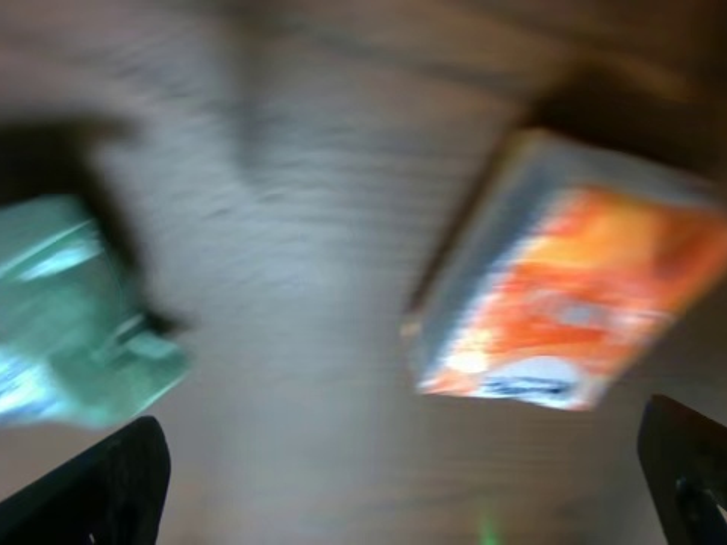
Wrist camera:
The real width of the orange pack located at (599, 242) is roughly 6 cm.
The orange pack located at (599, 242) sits 10 cm from the camera.
